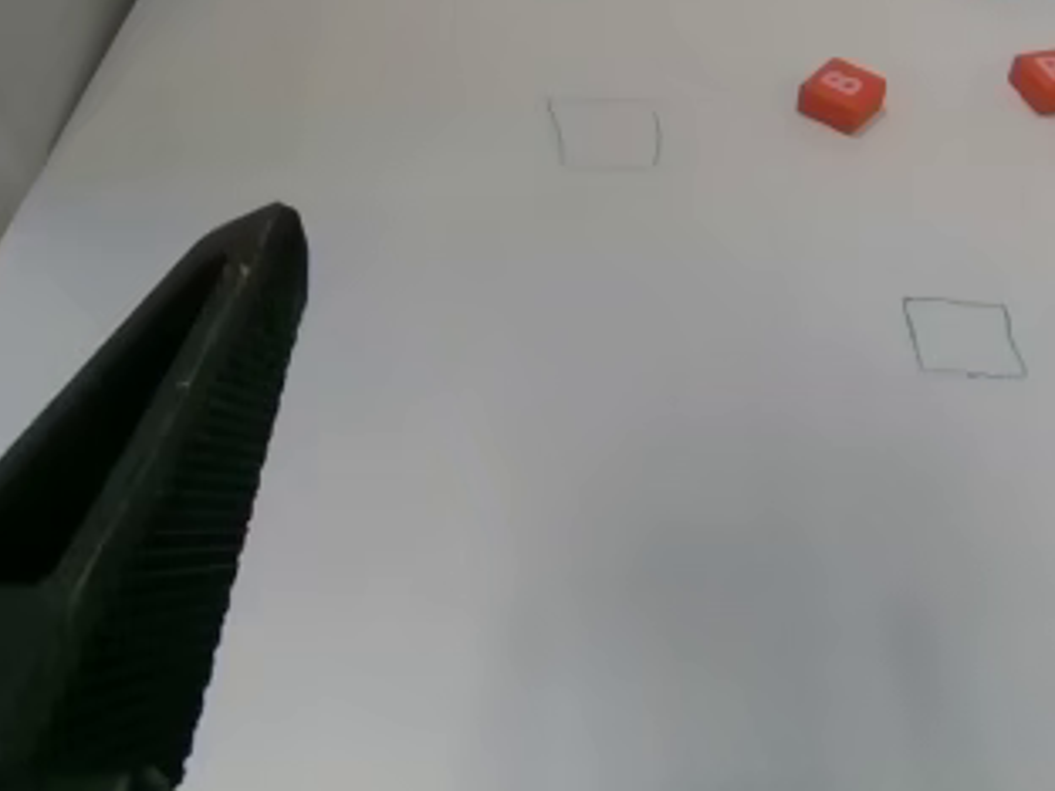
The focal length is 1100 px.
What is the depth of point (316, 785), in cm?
29.3
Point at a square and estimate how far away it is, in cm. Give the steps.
Pixel: (955, 326)
Edge pixels: (911, 338), (1012, 338)
Size in pixels = 1012 − 911 = 101 px
Actual size ≈ 3.9 cm
Depth = focal length × actual size ÷ size in pixels = 1100 × 3.9 ÷ 101 = 42.5 cm
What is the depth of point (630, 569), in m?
0.341
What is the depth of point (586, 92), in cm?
51.7
